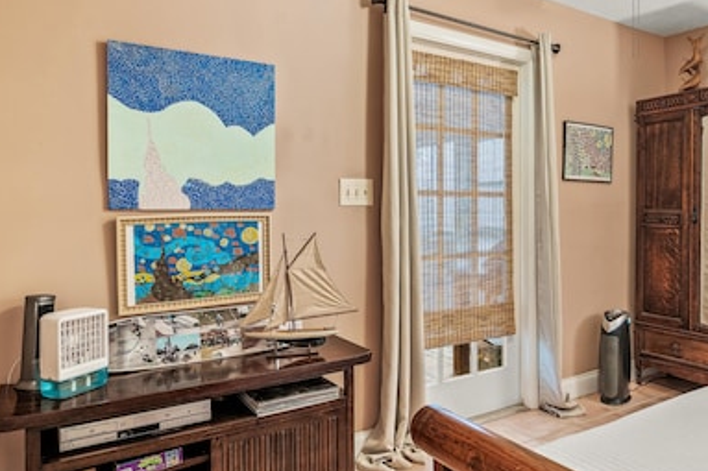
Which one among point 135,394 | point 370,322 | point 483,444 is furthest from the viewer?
point 370,322

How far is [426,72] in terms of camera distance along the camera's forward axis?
281 cm

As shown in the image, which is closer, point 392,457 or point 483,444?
point 483,444

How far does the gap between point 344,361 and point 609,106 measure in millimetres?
2605

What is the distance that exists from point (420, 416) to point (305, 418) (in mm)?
1007

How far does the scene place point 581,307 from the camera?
132 inches

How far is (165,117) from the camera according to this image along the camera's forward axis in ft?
7.21

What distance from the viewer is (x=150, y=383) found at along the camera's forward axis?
1.93 metres

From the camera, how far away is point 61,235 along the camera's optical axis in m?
2.11

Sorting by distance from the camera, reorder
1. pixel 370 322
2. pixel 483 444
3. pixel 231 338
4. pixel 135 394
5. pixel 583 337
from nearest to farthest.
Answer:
pixel 483 444, pixel 135 394, pixel 231 338, pixel 370 322, pixel 583 337

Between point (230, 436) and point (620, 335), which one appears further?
point (620, 335)

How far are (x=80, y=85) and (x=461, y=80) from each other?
6.05 ft

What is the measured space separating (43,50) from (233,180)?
0.79 metres

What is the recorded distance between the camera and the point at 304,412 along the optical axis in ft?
6.94

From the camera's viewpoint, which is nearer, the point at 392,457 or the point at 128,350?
the point at 128,350

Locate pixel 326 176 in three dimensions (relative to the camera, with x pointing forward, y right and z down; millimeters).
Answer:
(2552, -119, -286)

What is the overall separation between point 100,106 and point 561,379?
9.33 ft

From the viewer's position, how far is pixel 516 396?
10.7 ft

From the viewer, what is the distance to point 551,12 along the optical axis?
3.16 meters

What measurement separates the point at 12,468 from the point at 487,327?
2.24 meters

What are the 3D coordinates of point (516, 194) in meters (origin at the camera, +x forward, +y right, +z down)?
(3.16, 1.02, -0.25)

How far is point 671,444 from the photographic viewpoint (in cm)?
120

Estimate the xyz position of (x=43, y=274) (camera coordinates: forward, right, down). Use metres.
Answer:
(2.09, -1.10, 0.13)
